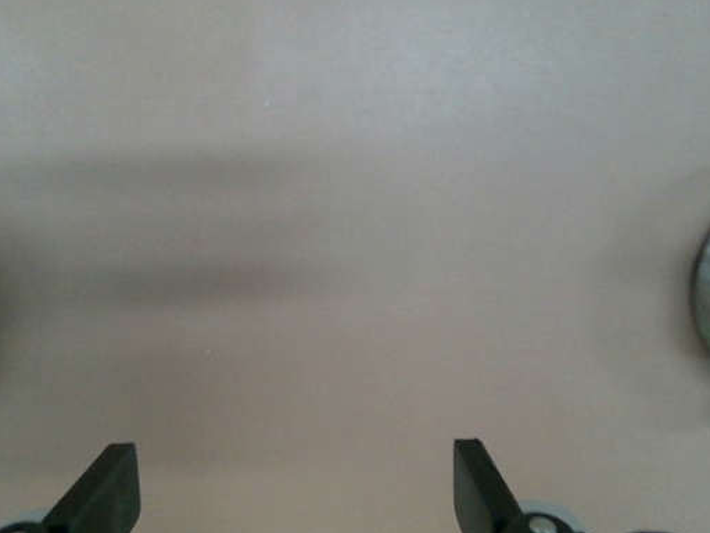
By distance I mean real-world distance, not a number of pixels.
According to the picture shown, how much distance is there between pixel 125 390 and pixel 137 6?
1.166 ft

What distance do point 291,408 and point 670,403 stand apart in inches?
15.13

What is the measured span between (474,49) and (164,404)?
1.448 feet

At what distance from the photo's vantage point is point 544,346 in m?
0.533

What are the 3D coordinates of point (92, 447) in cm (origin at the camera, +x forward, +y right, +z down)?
(54.2, -27.0, 18.6)

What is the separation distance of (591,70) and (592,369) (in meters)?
0.285

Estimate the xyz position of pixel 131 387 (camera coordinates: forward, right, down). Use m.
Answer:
(0.525, -0.222, 0.120)

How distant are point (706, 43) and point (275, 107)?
1.213 ft

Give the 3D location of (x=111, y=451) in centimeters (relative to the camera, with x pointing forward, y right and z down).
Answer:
(14.3, -6.6, 5.0)

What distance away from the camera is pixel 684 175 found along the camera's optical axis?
49.0 centimetres

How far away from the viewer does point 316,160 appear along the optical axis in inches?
18.51

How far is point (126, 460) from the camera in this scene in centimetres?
14.0

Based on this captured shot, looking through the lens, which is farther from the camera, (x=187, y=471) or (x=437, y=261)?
(x=187, y=471)

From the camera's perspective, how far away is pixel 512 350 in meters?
0.533

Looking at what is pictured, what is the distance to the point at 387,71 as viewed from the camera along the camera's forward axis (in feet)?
1.480

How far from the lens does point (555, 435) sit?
0.563 m

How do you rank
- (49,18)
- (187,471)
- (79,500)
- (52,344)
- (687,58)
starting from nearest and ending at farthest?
(79,500) < (49,18) < (687,58) < (52,344) < (187,471)

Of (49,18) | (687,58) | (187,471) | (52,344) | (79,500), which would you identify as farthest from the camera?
(187,471)

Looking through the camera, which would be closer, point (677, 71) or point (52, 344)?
point (677, 71)

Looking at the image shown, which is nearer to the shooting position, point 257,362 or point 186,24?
point 186,24

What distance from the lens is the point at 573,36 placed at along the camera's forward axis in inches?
17.73

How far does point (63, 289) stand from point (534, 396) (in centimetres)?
47.1

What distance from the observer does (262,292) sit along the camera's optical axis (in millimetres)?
503
